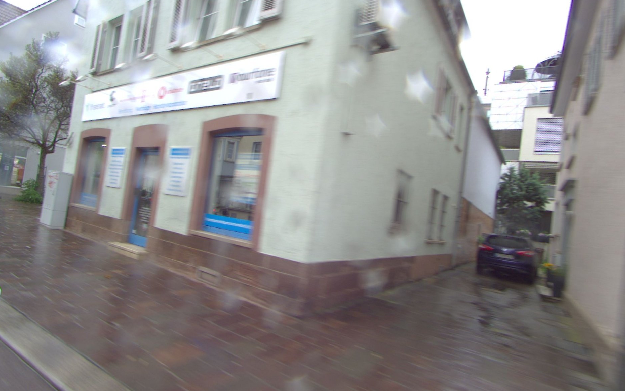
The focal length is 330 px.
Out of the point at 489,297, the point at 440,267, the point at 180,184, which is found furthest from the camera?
the point at 440,267

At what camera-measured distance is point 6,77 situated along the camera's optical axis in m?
14.6

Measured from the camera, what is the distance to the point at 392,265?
694 cm

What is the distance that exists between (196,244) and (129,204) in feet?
8.50

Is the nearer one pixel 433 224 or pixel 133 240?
pixel 133 240

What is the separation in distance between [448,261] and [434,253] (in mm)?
2023

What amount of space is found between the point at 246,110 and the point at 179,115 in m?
1.84

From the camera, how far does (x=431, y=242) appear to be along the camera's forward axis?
29.8 feet

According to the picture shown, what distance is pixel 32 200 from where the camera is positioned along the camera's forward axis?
15.3m

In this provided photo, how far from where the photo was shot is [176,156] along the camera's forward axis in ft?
20.9

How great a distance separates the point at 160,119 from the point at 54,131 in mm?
12738

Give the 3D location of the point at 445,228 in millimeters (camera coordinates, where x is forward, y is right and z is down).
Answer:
(10656, 4278, 1036)

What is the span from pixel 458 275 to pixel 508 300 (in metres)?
2.76

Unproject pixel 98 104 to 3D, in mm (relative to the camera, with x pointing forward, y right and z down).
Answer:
(8540, -5511, -2253)

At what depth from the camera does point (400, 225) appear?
7.55m

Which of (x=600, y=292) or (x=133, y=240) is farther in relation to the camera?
(x=133, y=240)

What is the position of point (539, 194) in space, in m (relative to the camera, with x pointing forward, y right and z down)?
(19.73, 13.50, -0.05)

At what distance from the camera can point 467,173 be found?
12648 millimetres

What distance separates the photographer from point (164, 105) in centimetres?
674

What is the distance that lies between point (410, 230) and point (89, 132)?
863 cm

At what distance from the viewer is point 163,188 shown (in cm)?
651

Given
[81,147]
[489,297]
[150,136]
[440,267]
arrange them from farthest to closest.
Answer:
[440,267], [81,147], [489,297], [150,136]
